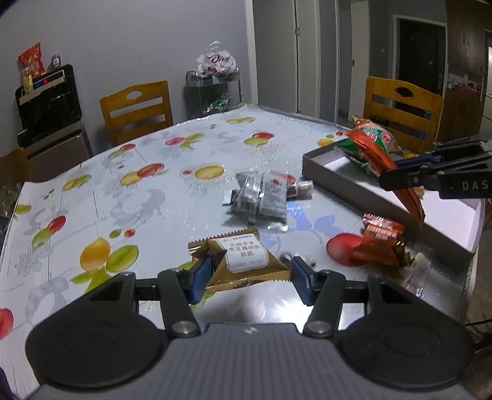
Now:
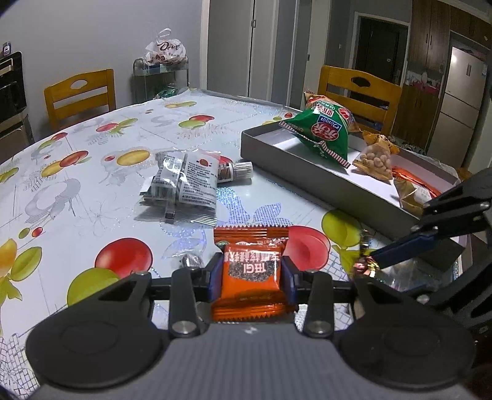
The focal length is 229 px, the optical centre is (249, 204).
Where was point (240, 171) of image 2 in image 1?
[304, 188]
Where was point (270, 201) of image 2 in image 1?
[327, 213]
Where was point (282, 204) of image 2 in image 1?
[336, 215]
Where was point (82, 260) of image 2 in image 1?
[179, 255]
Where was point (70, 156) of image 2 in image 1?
[146, 168]
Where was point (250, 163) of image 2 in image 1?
[311, 182]
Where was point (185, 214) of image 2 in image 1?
[263, 223]
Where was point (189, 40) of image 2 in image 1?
[238, 51]
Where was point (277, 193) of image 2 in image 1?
[332, 207]
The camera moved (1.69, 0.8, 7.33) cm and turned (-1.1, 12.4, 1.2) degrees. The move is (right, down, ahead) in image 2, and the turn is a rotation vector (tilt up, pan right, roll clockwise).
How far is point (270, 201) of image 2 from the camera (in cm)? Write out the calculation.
Match in image 1: (327, 213)
Lens distortion: small
Corrected for the turn = (327, 213) rotated by (1.1, -12.4, -1.2) degrees = (275, 207)
Shift in y = 207 - 201 = 6 px, too small to triangulate
Estimated depth ≈ 24.5 cm
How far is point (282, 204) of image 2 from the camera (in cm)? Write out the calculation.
Match in image 1: (336, 215)
Lens distortion: small
Corrected for the turn = (336, 215) rotated by (1.1, -12.4, -1.2) degrees = (283, 209)
Shift in y = 209 - 204 = 5 px, too small to triangulate
Estimated depth ≈ 24.2 cm
